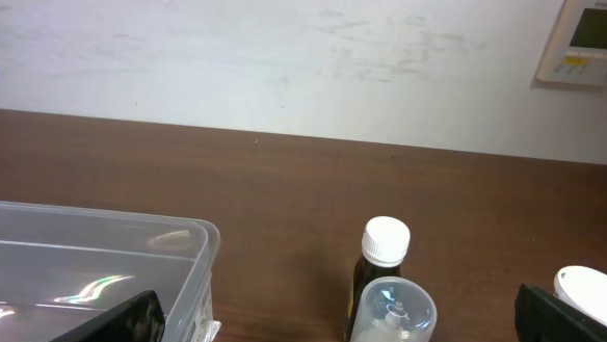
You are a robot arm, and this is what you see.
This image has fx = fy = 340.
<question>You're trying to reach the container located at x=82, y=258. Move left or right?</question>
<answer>Left.</answer>
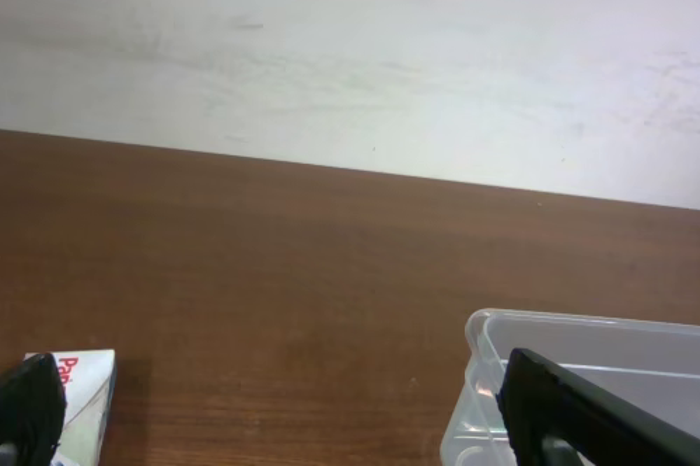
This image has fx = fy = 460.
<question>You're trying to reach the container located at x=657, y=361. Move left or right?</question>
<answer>Right.</answer>
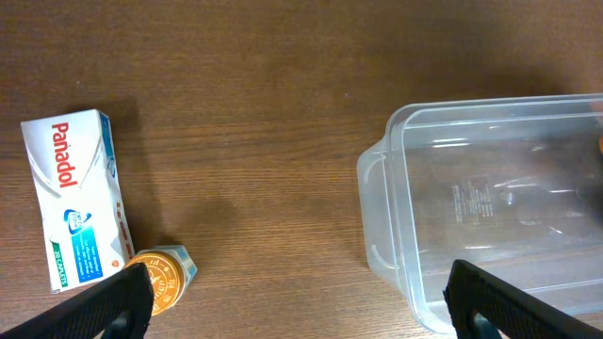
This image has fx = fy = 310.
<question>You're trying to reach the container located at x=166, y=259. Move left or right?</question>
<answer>Left.</answer>
